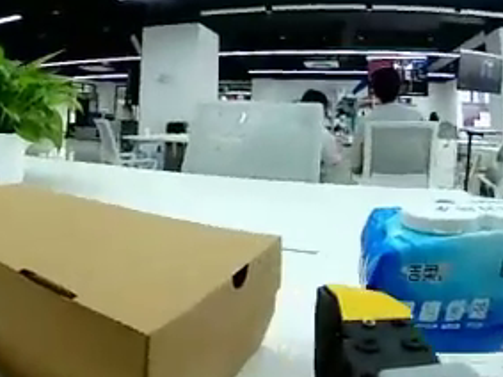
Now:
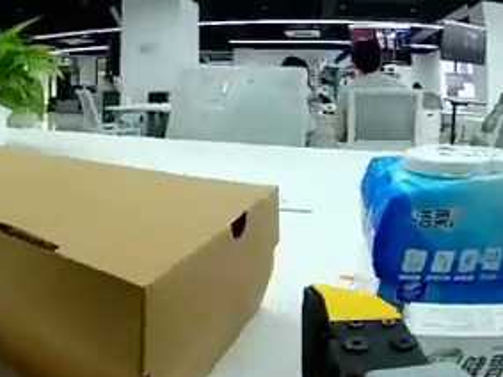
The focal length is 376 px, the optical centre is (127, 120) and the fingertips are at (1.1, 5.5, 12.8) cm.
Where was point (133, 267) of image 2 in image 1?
[140, 314]
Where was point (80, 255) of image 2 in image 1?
[94, 303]
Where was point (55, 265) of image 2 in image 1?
[70, 309]
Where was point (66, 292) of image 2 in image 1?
[77, 332]
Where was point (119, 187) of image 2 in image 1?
[132, 233]
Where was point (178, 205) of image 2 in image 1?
[186, 253]
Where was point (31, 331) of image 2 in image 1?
[43, 362]
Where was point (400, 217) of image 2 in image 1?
[390, 273]
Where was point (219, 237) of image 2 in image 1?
[221, 288]
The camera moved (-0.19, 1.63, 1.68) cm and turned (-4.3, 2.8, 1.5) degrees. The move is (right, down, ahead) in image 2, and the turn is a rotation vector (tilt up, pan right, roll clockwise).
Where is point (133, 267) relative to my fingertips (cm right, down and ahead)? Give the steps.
Match in image 1: (140, 314)
Lens distortion: too large to triangulate
Estimated depth ~ 12.3 cm
Right of the camera ~ 0.2 cm
Down from the camera ~ 5.1 cm
Offset = (right, down, depth) - fingertips = (0.2, 5.1, 12.3) - (1.1, 5.5, 12.8) = (-0.9, -0.4, -0.5) cm
Would closing now pinch that exact spot? yes
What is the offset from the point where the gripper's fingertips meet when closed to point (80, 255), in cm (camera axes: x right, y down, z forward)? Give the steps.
Match in image 1: (94, 303)
Lens distortion: too large to triangulate
Estimated depth ~ 13.3 cm
Right of the camera ~ -1.8 cm
Down from the camera ~ 5.0 cm
Offset = (right, down, depth) - fingertips = (-1.8, 5.0, 13.3) - (1.1, 5.5, 12.8) = (-2.9, -0.5, 0.5) cm
Would closing now pinch that exact spot? maybe
